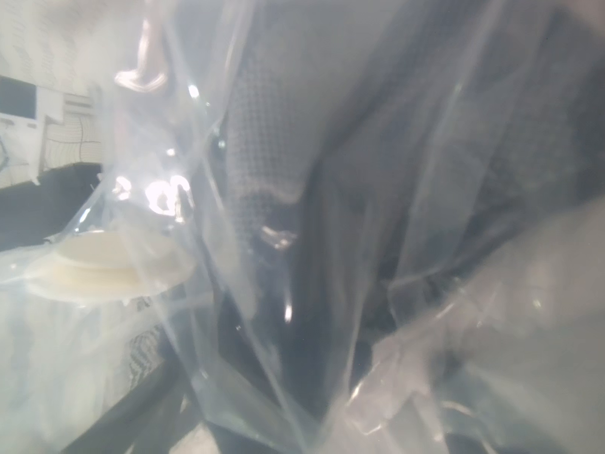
am i right that the point at (69, 39) is further from camera than the point at (452, 402)
1) Yes
2) No
Answer: 1) Yes
Can you tell how far the point at (453, 398) is from the camera?
1) 6.7 in
2) 3.3 in
Answer: 2) 3.3 in
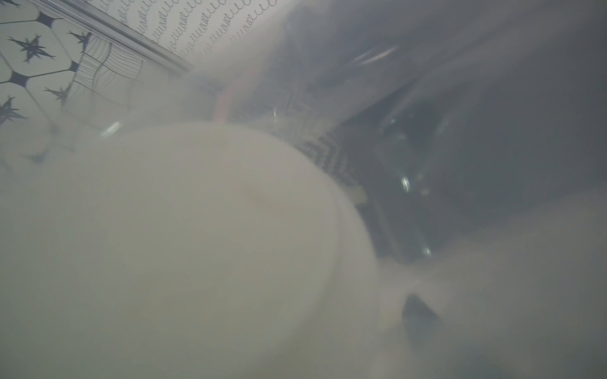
am i right that the point at (430, 329) is further from camera than the point at (168, 13)
1) Yes
2) No
Answer: 2) No
Can you tell how far the point at (399, 267) is from the camera?
1) 4.2 in
2) 6.3 in
3) 2.8 in
Answer: 2) 6.3 in
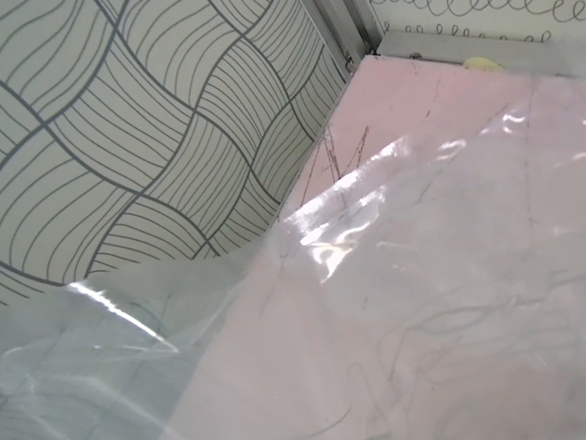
am i right that the point at (260, 190) is further from camera than the point at (466, 41)
1) Yes
2) No
Answer: 1) Yes
Can you tell how far the point at (68, 64) is from the camera?
1) 10.5 in
2) 6.9 in
3) 24.5 in
4) 16.0 in
Answer: 1) 10.5 in
